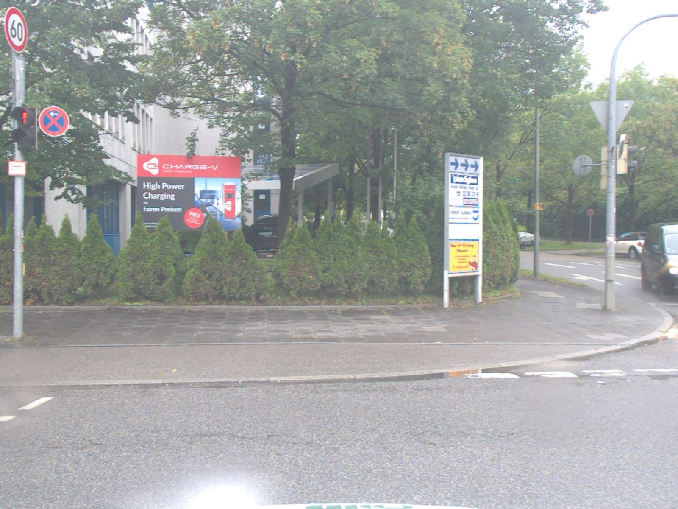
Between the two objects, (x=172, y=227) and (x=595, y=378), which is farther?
(x=172, y=227)

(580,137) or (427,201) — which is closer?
(427,201)

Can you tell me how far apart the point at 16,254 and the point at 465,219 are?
8.32 meters

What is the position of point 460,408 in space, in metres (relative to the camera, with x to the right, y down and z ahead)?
(1.14, 1.37, 6.46)

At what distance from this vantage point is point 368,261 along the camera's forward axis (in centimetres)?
1283

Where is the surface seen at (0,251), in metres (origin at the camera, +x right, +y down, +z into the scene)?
(-5.96, -0.04, 11.89)

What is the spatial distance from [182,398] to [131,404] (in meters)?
0.50

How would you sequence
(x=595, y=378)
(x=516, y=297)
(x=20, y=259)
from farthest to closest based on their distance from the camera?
(x=516, y=297), (x=20, y=259), (x=595, y=378)

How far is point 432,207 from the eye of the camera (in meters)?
15.6

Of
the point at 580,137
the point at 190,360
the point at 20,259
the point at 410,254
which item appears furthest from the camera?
the point at 580,137

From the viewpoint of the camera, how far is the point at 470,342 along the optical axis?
994cm

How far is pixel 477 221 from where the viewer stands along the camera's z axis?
1374cm

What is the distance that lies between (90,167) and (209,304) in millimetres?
3899

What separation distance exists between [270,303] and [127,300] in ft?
8.56

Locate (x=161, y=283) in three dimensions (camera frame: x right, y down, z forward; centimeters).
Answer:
(-329, 50, 1261)

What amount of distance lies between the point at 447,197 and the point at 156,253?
217 inches

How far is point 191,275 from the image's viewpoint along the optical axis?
12344 millimetres

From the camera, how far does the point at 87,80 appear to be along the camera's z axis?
11760 millimetres

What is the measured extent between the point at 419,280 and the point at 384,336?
3173 millimetres

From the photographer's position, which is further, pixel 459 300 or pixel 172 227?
pixel 459 300

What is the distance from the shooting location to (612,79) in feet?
45.2

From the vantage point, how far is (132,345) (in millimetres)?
9237

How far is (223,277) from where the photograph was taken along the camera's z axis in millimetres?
12458
